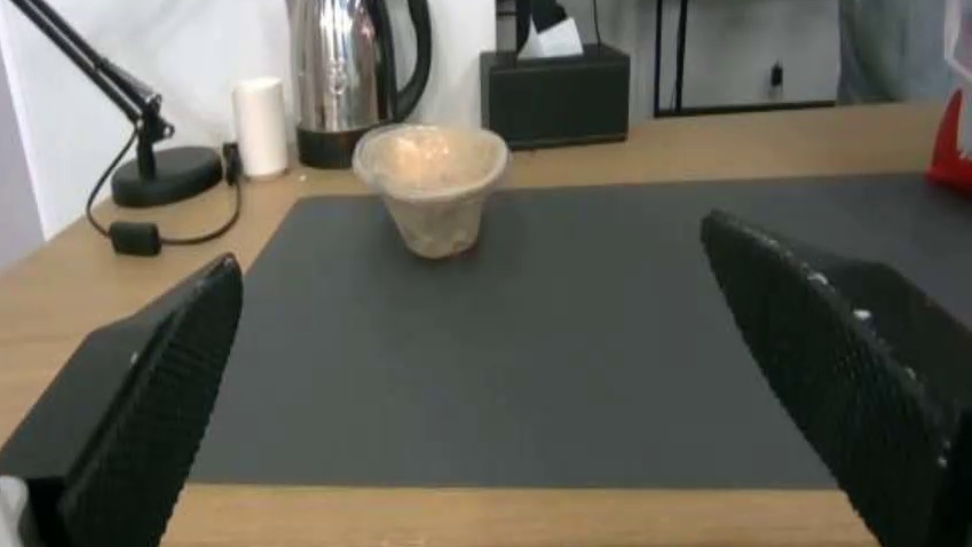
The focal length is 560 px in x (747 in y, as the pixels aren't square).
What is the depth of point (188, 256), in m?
0.56
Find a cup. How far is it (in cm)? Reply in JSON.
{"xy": [257, 98], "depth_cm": 72.7}
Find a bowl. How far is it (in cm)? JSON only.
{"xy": [440, 196], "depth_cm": 44.6}
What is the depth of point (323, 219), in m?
0.61
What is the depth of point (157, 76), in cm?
92.3
